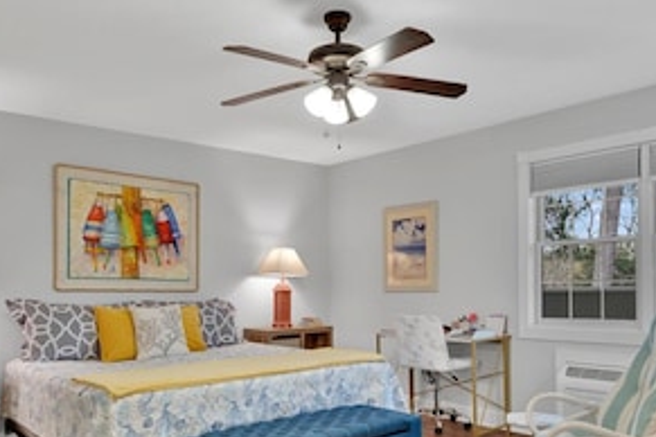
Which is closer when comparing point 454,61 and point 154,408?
point 154,408

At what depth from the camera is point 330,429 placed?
3149 millimetres

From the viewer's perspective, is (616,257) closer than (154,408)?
No

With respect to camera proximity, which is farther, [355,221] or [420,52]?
[355,221]

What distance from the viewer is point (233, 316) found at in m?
5.34

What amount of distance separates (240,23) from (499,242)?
2853 mm

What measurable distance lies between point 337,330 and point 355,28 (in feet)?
12.7

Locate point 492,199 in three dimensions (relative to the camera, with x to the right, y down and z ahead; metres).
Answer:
(1.35, -0.14, 5.13)

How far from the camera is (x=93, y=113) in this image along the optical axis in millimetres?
4771

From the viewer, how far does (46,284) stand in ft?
15.5

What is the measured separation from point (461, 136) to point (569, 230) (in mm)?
1280

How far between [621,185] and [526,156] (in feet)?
2.50

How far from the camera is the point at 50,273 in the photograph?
4742 mm

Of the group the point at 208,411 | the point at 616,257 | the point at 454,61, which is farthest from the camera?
the point at 616,257

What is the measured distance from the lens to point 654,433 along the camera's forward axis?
101 inches

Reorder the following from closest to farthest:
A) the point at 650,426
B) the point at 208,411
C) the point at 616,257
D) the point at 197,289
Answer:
the point at 650,426 → the point at 208,411 → the point at 616,257 → the point at 197,289

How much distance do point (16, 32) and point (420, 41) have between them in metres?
2.12

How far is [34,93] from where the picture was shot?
14.0ft

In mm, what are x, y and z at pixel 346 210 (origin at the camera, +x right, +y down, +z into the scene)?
(188, -55, 6500)

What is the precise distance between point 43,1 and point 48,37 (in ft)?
1.41

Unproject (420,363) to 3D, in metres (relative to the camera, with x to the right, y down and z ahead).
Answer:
(0.69, 1.10, 4.54)

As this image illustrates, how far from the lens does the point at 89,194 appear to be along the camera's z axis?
4983 mm

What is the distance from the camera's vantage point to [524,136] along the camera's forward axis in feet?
16.3
